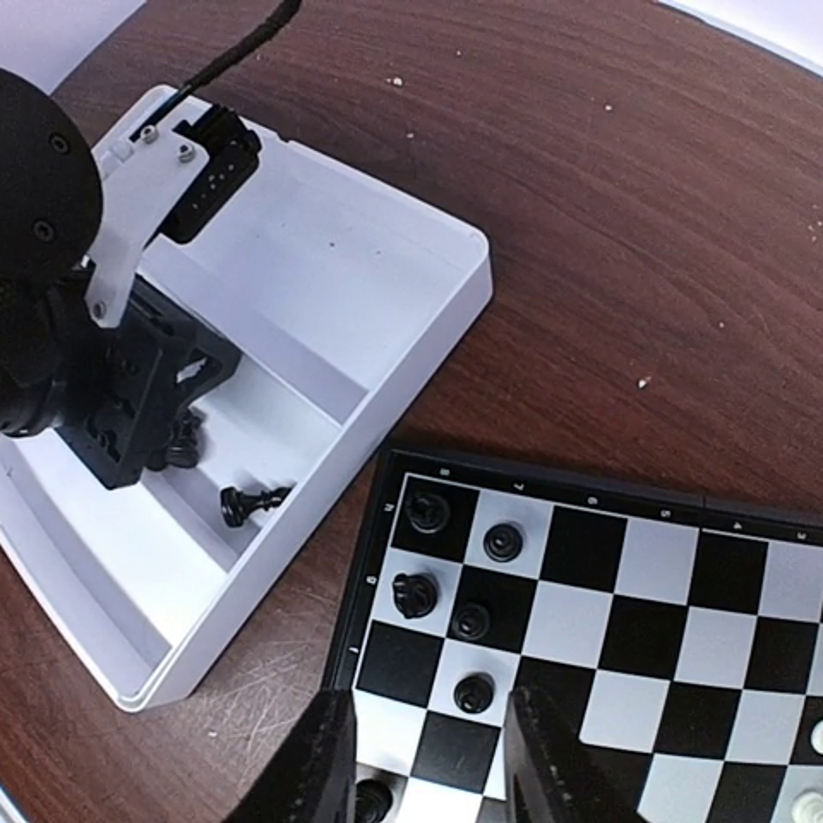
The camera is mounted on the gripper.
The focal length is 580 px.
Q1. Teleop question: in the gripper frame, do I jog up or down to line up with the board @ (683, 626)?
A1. Down.

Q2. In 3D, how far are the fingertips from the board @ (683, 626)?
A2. 16.0 cm.

